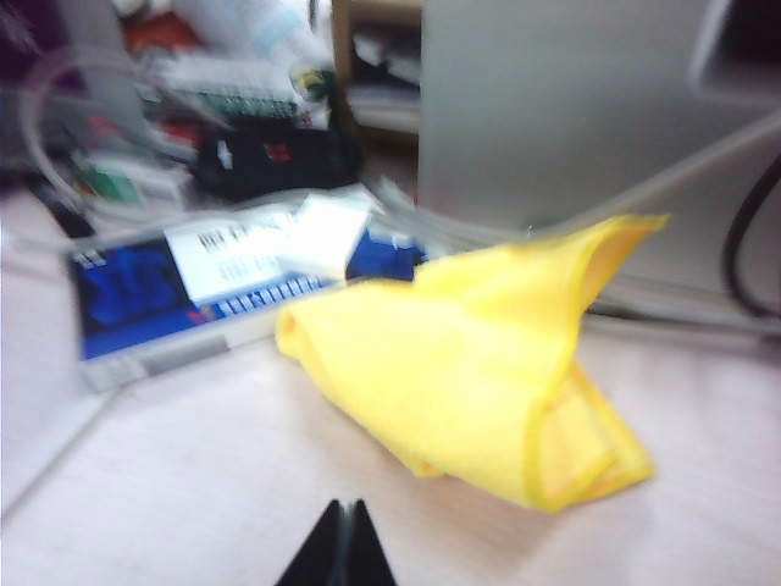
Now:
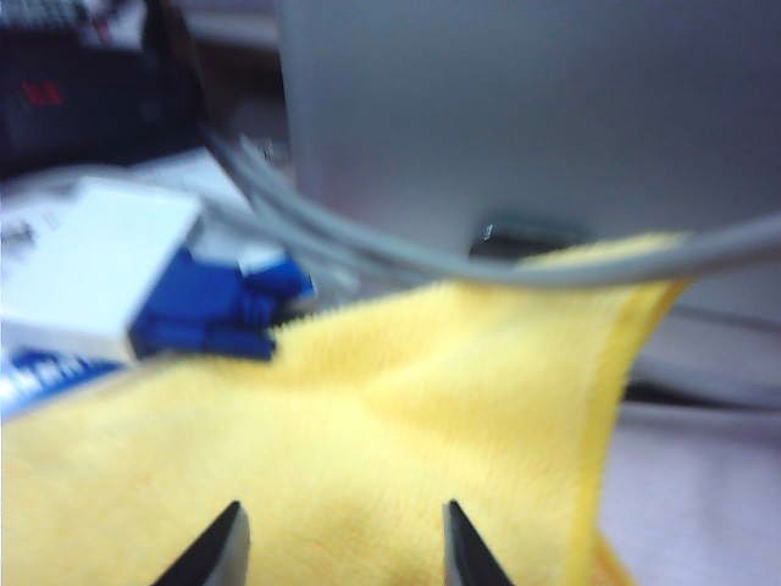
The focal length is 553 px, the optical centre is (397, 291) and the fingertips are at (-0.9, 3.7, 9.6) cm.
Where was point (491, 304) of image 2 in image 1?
[523, 254]
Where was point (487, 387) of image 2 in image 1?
[519, 291]
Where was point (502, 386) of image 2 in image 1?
[526, 289]
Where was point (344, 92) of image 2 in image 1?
[452, 151]
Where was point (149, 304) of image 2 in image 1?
[357, 250]
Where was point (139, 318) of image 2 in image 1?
[353, 256]
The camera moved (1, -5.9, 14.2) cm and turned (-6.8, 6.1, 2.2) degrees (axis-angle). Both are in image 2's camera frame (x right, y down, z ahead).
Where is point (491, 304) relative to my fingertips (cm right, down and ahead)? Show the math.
In image 1: (523, 254)
Lens distortion: small
Corrected for the turn = (523, 254) rotated by (6.8, -6.1, -2.2) degrees = (461, 185)
Parallax in y = 185 - 304 = -119 px
Pixels from centre = 185 - 291 = -106 px
Depth = (focal length * move down - pixels from centre * move ahead) / parallax = (553 * (-5.9) - (-106) * 14.2) / (-119) = (-3262.7 - (-1505.2)) / (-119) = -1757.5 / (-119) = 14.8 cm
Right of the camera = (x - centre x) * depth / focal length = (491 - 397) * 14.8 / 553 = 2.5 cm
Down from the camera = (y - centre y) * depth / focal length = (304 - 291) * 14.8 / 553 = 0.3 cm
Offset = (right, down, depth) - fingertips = (2.5, 0.3, 14.8) - (-0.9, 3.7, 9.6) = (3.4, -3.4, 5.2) cm
Is that point where the fingertips would close? no
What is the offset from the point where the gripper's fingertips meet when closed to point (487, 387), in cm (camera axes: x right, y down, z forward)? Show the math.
In image 1: (519, 291)
Lens distortion: small
Corrected for the turn = (519, 291) rotated by (6.8, -6.1, -2.2) degrees = (458, 222)
Parallax in y = 222 - 387 = -165 px
Pixels from centre = 222 - 291 = -69 px
Depth = (focal length * move down - pixels from centre * move ahead) / parallax = (553 * (-5.9) - (-69) * 14.2) / (-165) = (-3262.7 - (-979.8)) / (-165) = -2282.9 / (-165) = 13.8 cm
Right of the camera = (x - centre x) * depth / focal length = (487 - 397) * 13.8 / 553 = 2.2 cm
Down from the camera = (y - centre y) * depth / focal length = (387 - 291) * 13.8 / 553 = 2.4 cm
Offset = (right, down, depth) - fingertips = (2.2, 2.4, 13.8) - (-0.9, 3.7, 9.6) = (3.1, -1.3, 4.2) cm
Is that point where the fingertips would close? no
